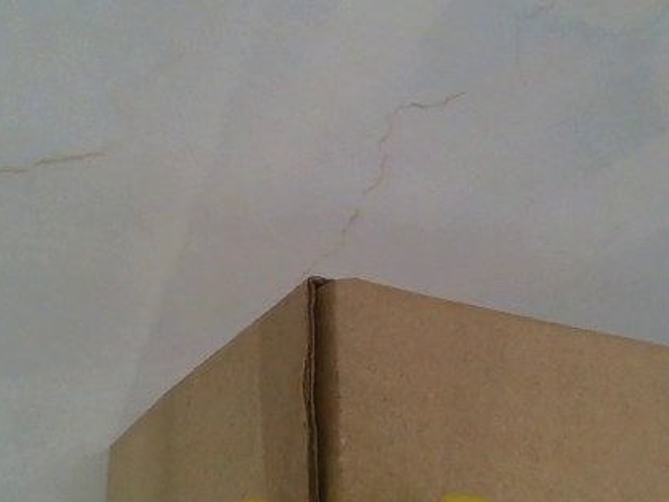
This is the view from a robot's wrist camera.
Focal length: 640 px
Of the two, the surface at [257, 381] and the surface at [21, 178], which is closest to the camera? the surface at [257, 381]
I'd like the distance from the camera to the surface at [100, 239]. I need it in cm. roughly 25.4 cm
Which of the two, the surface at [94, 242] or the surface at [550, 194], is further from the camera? the surface at [550, 194]
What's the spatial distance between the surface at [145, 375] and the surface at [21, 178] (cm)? roughly 9.1 cm
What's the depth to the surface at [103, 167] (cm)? roughly 26.8 cm
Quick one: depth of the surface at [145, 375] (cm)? roughly 24.0 cm
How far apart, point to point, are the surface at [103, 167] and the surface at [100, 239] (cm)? roughly 3.4 cm
